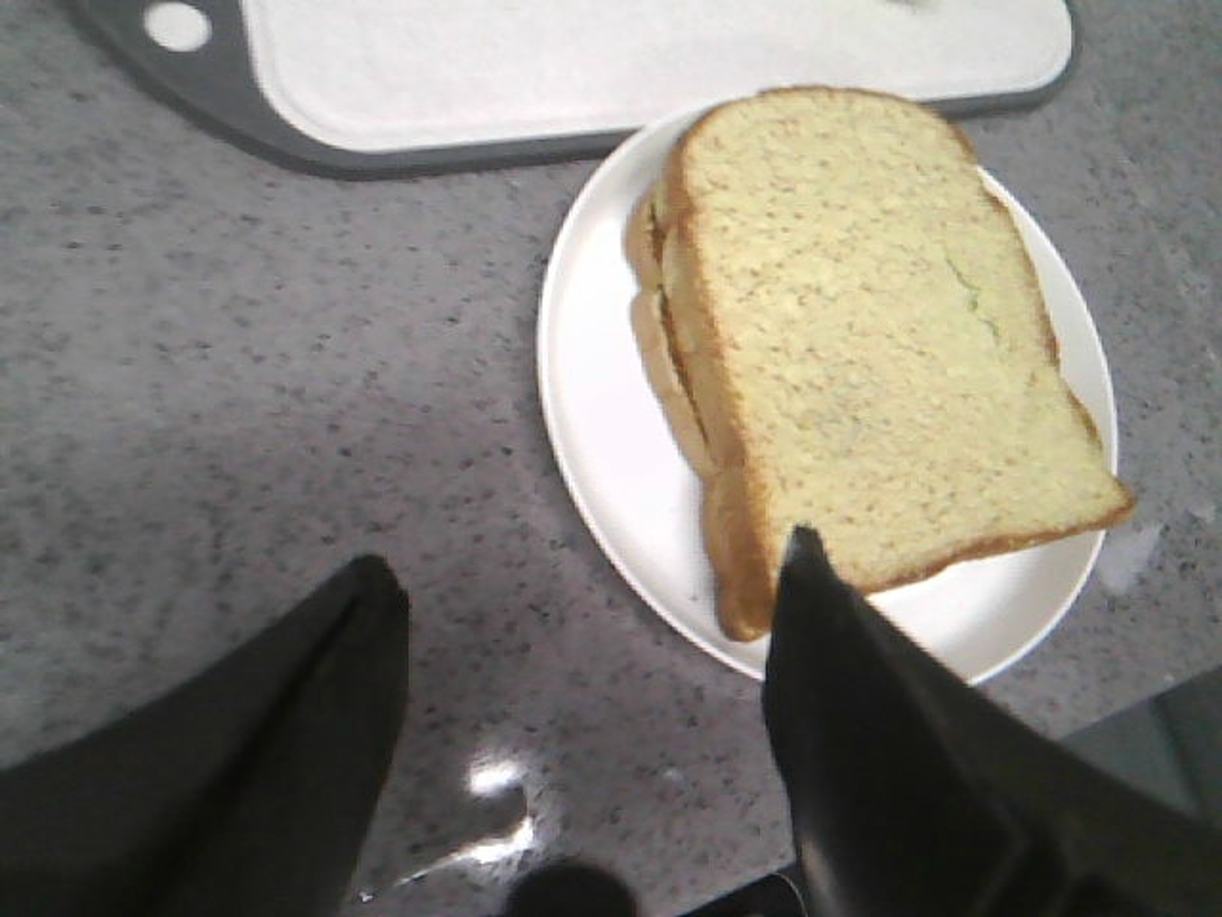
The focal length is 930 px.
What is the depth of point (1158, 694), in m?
0.293
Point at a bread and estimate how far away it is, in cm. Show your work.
Location: (842, 325)
Endpoints: (777, 89), (930, 574)
Span in pixels = √((930 − 777)² + (574 − 89)²) = 509 px
Actual span ≈ 13.9 cm
Distance = focal length × actual span ÷ span in pixels = 930 × 13.9 ÷ 509 = 25.4 cm
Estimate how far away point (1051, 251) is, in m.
0.304
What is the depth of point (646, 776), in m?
0.236
